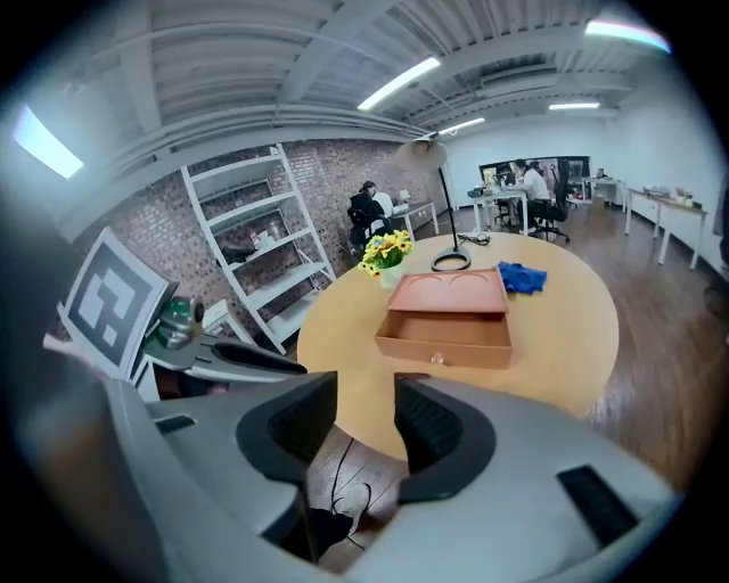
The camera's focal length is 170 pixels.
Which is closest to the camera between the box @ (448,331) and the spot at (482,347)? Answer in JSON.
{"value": "spot at (482,347)"}

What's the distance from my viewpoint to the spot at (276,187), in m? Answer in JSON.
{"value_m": 2.05}

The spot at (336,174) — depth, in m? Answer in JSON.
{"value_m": 2.74}

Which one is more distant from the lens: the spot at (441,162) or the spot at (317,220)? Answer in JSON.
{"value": "spot at (317,220)"}

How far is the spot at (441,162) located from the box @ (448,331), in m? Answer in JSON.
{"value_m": 0.48}

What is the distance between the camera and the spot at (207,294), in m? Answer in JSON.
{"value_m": 1.64}

